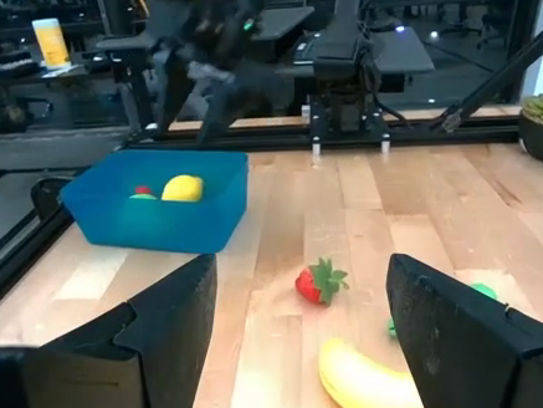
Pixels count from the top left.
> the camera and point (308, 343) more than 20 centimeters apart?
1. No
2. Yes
2. Yes
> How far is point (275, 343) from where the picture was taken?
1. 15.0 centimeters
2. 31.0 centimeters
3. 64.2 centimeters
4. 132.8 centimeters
2. 31.0 centimeters
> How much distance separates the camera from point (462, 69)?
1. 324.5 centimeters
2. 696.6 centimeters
1. 324.5 centimeters
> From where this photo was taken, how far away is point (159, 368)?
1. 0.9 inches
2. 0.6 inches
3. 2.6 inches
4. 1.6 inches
3. 2.6 inches
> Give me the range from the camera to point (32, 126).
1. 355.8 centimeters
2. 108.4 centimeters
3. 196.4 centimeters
1. 355.8 centimeters
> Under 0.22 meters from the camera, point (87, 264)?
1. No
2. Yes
1. No
